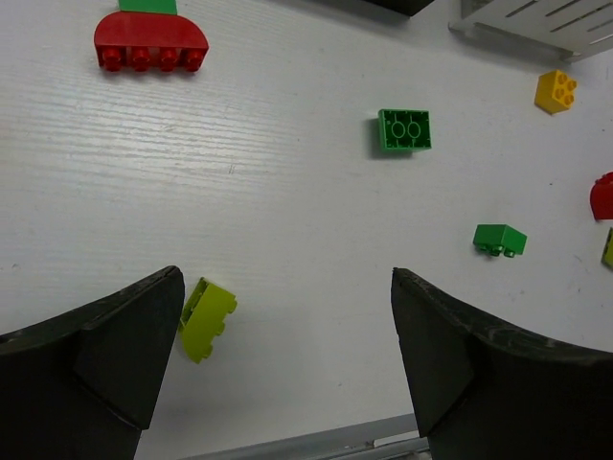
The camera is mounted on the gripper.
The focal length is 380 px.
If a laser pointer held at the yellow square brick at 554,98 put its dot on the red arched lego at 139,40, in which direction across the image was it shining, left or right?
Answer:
Left
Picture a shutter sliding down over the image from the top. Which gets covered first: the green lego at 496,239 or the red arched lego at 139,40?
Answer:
The red arched lego
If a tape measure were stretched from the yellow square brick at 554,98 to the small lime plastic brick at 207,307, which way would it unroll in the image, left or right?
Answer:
Left
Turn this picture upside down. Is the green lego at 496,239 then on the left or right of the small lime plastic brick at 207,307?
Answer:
Left
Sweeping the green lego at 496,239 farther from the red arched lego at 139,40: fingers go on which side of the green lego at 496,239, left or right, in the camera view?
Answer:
Left
